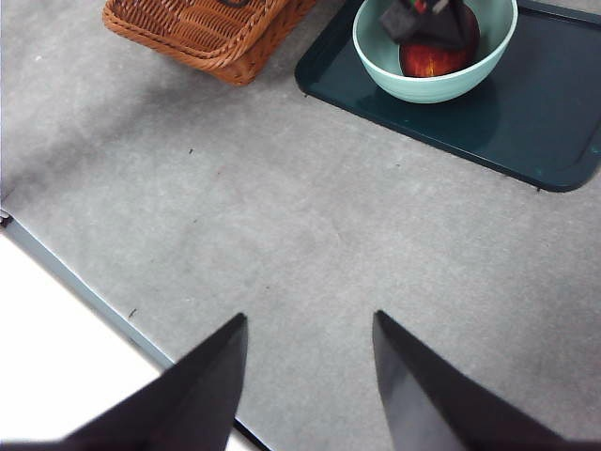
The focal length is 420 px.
If this photo were flipped horizontally, which side would the pale green bowl seen at (x=498, y=14) be on, right or left? -> left
If I push the tray seen at (x=529, y=124) from its right side, will it move away from the centre or toward the centre of the photo? -> toward the centre
